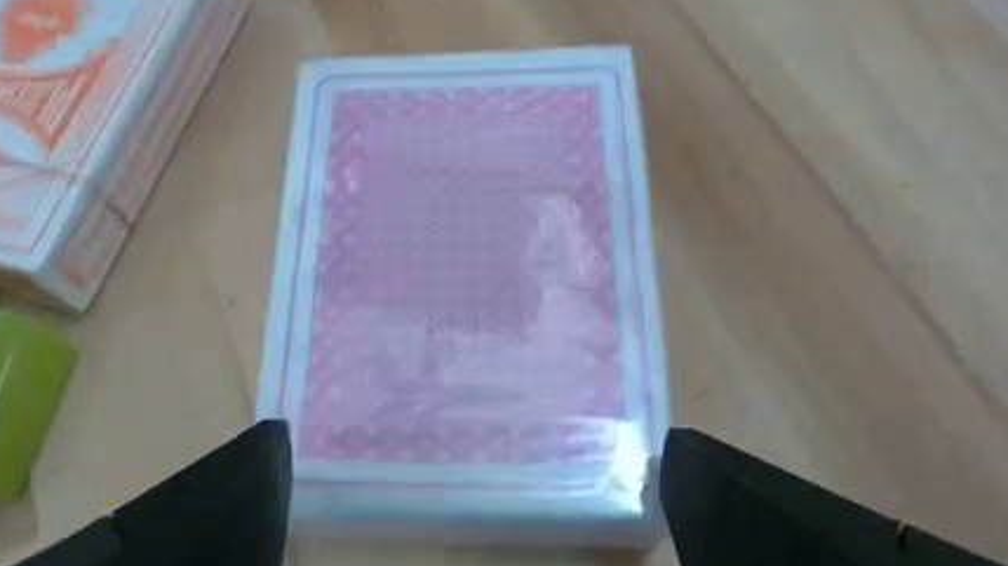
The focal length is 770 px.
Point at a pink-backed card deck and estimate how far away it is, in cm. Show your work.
Location: (464, 273)
Edges: (272, 286), (659, 297)
Size in the image = √((659 − 272)² + (297 − 286)²) = 387 px
Real size ≈ 6.5 cm
Distance = focal length × real size / size in the image = 770 × 6.5 / 387 = 12.9 cm
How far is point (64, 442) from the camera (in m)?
0.146
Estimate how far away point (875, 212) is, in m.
0.149
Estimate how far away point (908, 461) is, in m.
0.129
